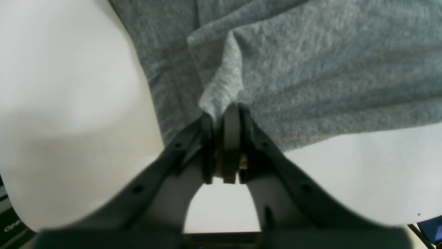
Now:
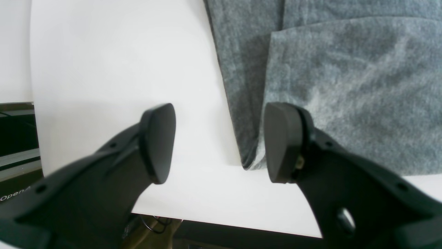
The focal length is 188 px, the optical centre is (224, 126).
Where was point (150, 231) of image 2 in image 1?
hidden
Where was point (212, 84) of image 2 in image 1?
[139, 87]
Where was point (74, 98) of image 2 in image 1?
[8, 123]
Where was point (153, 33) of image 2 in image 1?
[69, 40]
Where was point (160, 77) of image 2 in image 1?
[87, 88]
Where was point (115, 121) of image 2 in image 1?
[53, 142]
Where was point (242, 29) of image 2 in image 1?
[156, 21]
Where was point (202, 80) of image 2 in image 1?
[129, 84]
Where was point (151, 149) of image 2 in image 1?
on the gripper
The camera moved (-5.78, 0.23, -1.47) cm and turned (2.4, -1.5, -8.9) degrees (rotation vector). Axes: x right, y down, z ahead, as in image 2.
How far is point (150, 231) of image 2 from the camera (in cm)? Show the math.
In image 1: hidden, so can't triangulate
Depth ≈ 74.4 cm
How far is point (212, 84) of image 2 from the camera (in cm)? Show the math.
In image 1: (139, 87)
Lens distortion: small
Without the rotation = (139, 87) rotated by (-2.4, 1.5, 8.9) degrees = (152, 83)
Shift in x = 152 − 212 = -60 px
Pixels from centre = 152 − 224 = -72 px
Depth = (focal length × move right − pixels from centre × move ahead) ÷ shift = (188 × (-5.78) − (-72) × (-1.47)) ÷ (-60) = (-1086.64 − 105.84) ÷ (-60) = -1192.48 ÷ (-60) = 19.9 cm
